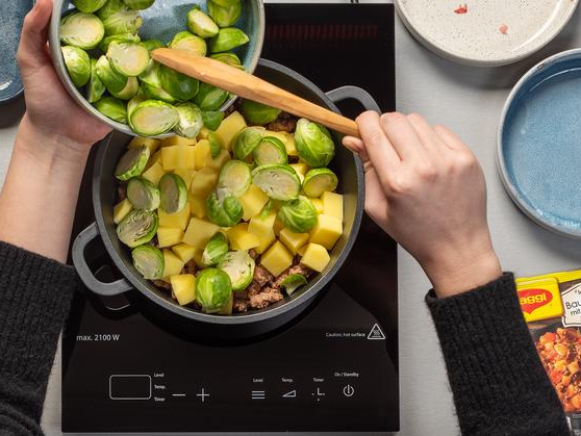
Query: Let me know whether the black cooking pot at (161, 297) exceeds 30 centimetres in width.
Result: no
Query: How much jaw opening does the halved brussels sprout at (153, 118) require? No need to be exact. Use a full sentence.
Result: The real width of the halved brussels sprout at (153, 118) is roughly 3 centimetres.
Query: Determine the physical width of the brussels sprout half at (313, 143). No need to be exact. Use a full sentence.
Result: A grasp on the brussels sprout half at (313, 143) requires a jaw opening of about 3 centimetres.
